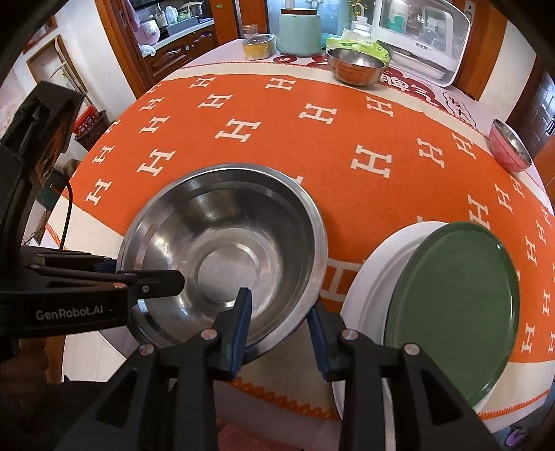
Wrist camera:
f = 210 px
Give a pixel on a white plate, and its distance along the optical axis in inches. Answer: <368, 271>, 6.0 in
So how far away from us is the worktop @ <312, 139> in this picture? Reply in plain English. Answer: Close to 9.3 in.
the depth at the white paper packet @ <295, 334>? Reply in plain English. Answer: I don't see the white paper packet anywhere in the frame.
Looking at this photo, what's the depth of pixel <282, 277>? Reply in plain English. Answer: Roughly 6.2 in.
